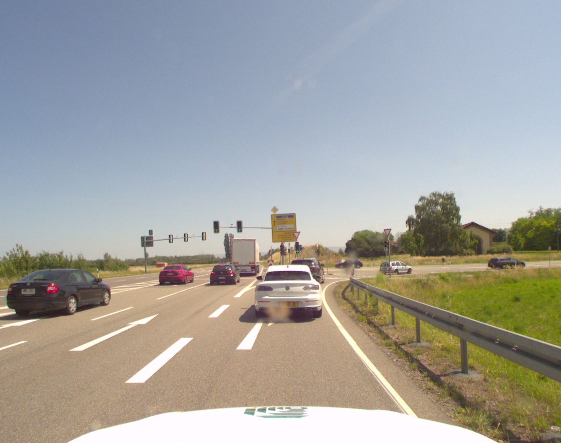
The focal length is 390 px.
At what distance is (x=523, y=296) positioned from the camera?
83.0 ft

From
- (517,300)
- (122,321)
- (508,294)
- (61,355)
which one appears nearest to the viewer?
(61,355)

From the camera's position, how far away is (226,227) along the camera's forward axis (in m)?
42.0

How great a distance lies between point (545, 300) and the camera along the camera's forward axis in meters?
24.8

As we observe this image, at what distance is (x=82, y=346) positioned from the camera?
7059mm

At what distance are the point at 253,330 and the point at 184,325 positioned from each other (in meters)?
1.87

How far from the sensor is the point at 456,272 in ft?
143

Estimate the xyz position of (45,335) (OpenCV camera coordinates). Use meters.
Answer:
(-5.26, 2.49, 8.31)

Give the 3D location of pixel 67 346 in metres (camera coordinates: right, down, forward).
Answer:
(-4.10, 2.36, 7.14)

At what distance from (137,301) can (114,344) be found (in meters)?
8.93

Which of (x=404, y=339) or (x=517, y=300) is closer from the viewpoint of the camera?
(x=404, y=339)

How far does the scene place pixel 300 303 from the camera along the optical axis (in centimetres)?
945

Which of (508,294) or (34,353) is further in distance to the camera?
(508,294)

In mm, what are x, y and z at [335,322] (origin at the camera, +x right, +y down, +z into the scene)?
(1344, 2473, 9487)

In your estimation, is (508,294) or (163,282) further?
(508,294)

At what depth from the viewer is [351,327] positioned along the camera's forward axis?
870 centimetres

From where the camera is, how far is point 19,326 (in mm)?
9591

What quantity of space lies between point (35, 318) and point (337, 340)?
359 inches

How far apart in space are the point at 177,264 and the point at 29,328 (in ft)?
60.9

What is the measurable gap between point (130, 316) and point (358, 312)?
6.75 meters

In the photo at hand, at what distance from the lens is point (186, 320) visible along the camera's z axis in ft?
33.2

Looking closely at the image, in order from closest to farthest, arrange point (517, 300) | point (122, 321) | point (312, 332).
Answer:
point (312, 332) < point (122, 321) < point (517, 300)

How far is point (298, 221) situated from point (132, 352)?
118ft
